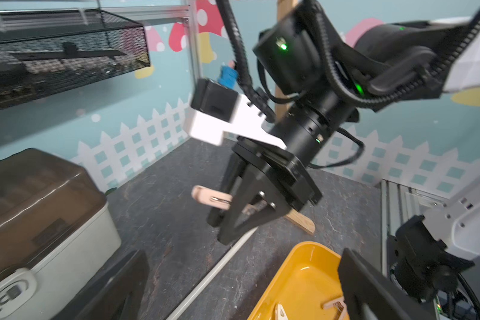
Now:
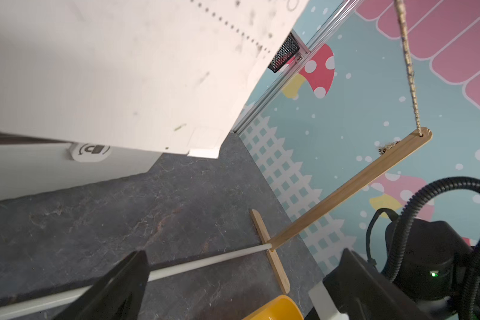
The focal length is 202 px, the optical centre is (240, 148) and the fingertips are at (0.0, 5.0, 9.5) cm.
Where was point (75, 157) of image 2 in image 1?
out of view
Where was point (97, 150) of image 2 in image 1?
[15, 293]
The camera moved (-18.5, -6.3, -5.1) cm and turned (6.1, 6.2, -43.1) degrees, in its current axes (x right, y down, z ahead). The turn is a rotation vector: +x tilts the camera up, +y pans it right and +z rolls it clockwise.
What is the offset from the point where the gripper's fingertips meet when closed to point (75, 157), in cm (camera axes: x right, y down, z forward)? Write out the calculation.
Same point in image 1: out of view, so can't triangulate
Estimated depth ~ 25.5 cm
Right of the camera ~ -21.0 cm
Down from the camera ~ 1.1 cm
From the fingertips = (right, down, depth) - fingertips = (-21.0, 1.1, 25.5) - (0.0, 5.0, 9.5) = (-21.0, -3.9, 16.0) cm
Between the fingers? no
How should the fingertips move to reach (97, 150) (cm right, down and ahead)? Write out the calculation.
Same point in image 1: (15, 293)
Lens distortion: small
Corrected for the turn = (15, 293) rotated by (-6.1, -6.2, 43.1) degrees = (-109, 103)
Shift in x = -109 - 97 = -206 px
Pixels from centre = -109 - 240 = -349 px
Depth = (focal length * move right - pixels from centre * move ahead) / shift = (202 * (-18.5) - (-349) * (-5.1)) / (-206) = (-3737 - 1779.9) / (-206) = -5516.9 / (-206) = 26.8 cm
Right of the camera ~ -19.2 cm
Down from the camera ~ 0.3 cm
From the fingertips = (right, down, depth) - fingertips = (-19.2, 0.3, 26.8) - (0.0, 5.0, 9.5) = (-19.2, -4.7, 17.3) cm
Between the fingers? no
